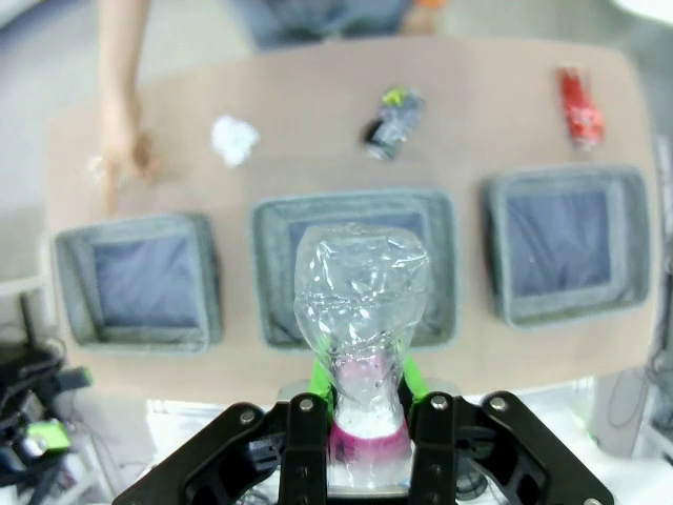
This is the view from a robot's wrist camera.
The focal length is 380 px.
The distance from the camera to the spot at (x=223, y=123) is 54.3 cm.
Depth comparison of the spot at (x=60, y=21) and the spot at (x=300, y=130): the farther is the spot at (x=60, y=21).
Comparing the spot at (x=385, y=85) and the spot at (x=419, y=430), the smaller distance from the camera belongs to the spot at (x=419, y=430).
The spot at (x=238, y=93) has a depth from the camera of 58.3 cm.
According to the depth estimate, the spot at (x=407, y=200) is 57.1 cm from the camera.
